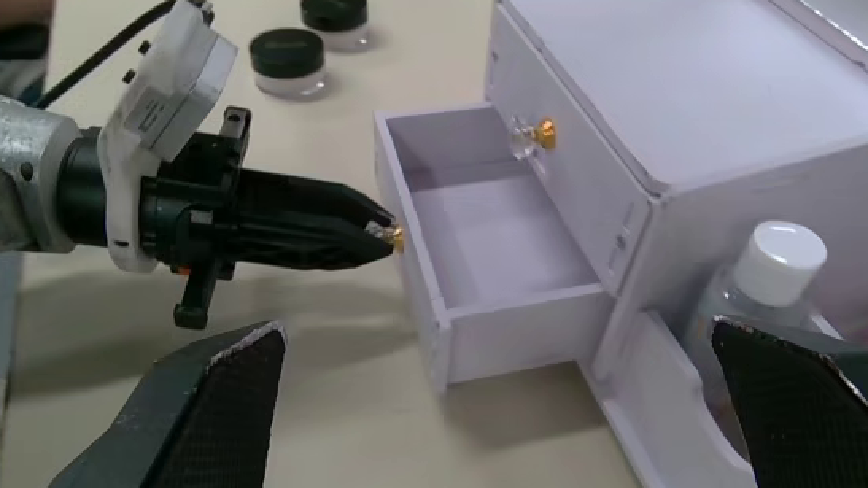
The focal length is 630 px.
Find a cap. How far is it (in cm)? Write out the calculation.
Pixel: (784, 255)
Opposite edges: (761, 302), (799, 226)
Span in the image = sqrt((799 - 761)**2 + (302 - 226)**2) = 85 px
True span ~ 2.9 cm
Distance = focal length * true span / span in the image = 630 * 2.9 / 85 = 21.5 cm
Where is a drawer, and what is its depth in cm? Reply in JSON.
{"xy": [434, 177], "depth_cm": 36.0}
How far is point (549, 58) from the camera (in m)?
0.268
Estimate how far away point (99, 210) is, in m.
0.265
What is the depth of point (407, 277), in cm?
31.6
